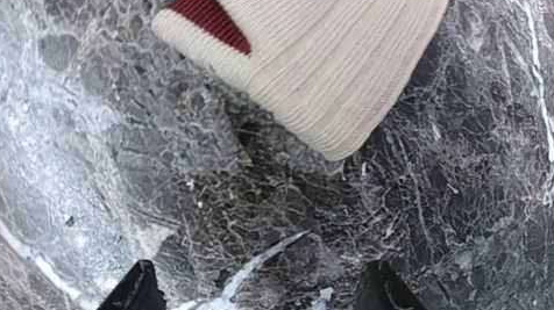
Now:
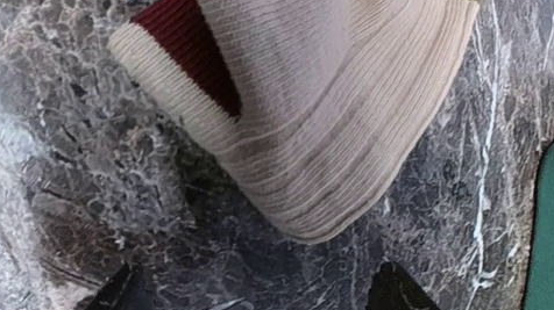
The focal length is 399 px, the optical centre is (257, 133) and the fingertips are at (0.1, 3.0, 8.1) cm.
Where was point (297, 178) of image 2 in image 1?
[308, 94]
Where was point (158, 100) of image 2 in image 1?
[194, 59]
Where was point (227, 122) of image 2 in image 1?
[243, 60]
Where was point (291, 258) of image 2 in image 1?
[348, 188]
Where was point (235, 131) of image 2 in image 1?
[250, 66]
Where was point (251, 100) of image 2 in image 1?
[257, 39]
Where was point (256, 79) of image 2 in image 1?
[258, 23]
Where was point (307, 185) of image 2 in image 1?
[319, 98]
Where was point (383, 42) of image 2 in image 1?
out of view
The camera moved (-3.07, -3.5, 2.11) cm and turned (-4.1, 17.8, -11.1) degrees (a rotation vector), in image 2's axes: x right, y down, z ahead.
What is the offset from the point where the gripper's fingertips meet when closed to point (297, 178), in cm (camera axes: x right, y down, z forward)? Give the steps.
In image 1: (308, 94)
Lens distortion: small
With the camera's turn undone = (308, 94) rotated by (4.1, -17.8, 11.1) degrees = (193, 63)
Disparity in y = 63 - 178 = -115 px
Pixels from centre = 63 - 133 = -70 px
Depth = (focal length * move down - pixels from centre * move ahead) / disparity = (399 * (-3.5) - (-70) * 2.11) / (-115) = (-1396.5 - (-147.7)) / (-115) = -1248.8 / (-115) = 10.9 cm
Right of the camera = (x - centre x) * depth / focal length = (297 - 257) * 10.9 / 399 = 1.1 cm
Down from the camera = (y - centre y) * depth / focal length = (178 - 133) * 10.9 / 399 = 1.2 cm
From the fingertips = (right, down, depth) - fingertips = (1.1, 1.2, 10.9) - (0.1, 3.0, 8.1) = (1.0, -1.8, 2.8) cm
Would the fingertips close on that exact spot? no
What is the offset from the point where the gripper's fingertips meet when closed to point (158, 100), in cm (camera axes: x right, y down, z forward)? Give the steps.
In image 1: (194, 59)
Lens distortion: small
With the camera's turn undone = (194, 59) rotated by (4.1, -17.8, 11.1) degrees = (75, -5)
Disparity in y = -5 - 100 = -105 px
Pixels from centre = -5 - 133 = -138 px
Depth = (focal length * move down - pixels from centre * move ahead) / disparity = (399 * (-3.5) - (-138) * 2.11) / (-105) = (-1396.5 - (-291.18)) / (-105) = -1105.32 / (-105) = 10.5 cm
Right of the camera = (x - centre x) * depth / focal length = (158 - 257) * 10.5 / 399 = -2.6 cm
Down from the camera = (y - centre y) * depth / focal length = (100 - 133) * 10.5 / 399 = -0.9 cm
From the fingertips = (right, down, depth) - fingertips = (-2.6, -0.9, 10.5) - (0.1, 3.0, 8.1) = (-2.7, -3.9, 2.4) cm
Would the fingertips close on that exact spot? no
